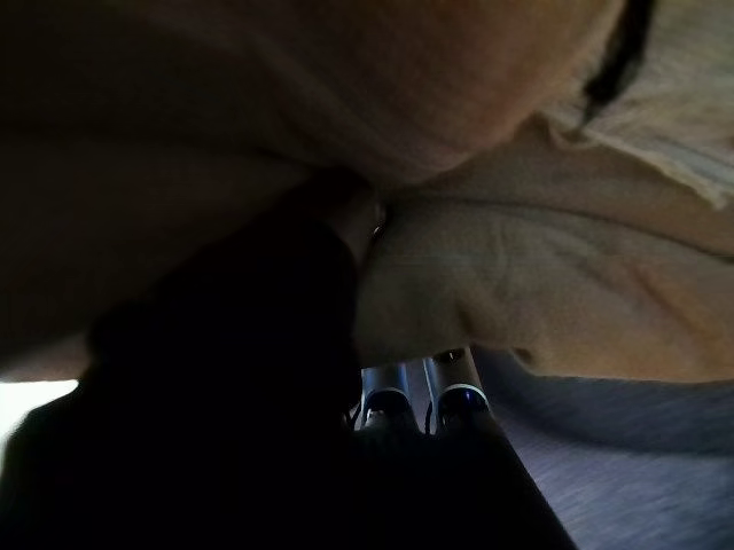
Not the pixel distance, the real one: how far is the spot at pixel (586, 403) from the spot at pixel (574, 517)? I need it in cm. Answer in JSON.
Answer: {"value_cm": 12.6}
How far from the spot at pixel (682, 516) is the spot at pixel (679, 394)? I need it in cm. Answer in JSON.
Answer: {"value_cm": 7.7}
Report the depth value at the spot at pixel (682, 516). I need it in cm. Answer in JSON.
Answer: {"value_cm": 21.0}
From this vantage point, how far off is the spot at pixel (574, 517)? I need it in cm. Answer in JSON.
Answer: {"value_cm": 24.9}
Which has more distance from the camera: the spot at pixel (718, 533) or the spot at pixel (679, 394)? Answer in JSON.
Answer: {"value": "spot at pixel (679, 394)"}
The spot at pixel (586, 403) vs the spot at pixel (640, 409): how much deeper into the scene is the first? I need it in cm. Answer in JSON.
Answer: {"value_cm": 5.9}
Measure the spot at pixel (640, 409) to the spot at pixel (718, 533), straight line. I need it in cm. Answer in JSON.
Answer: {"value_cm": 10.1}
